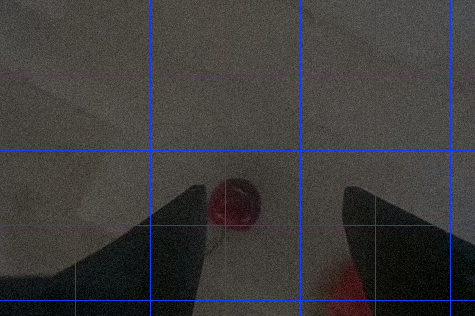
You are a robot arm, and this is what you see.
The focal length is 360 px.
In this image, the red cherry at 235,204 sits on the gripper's left.
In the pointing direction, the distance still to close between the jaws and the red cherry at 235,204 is 4.1 cm.
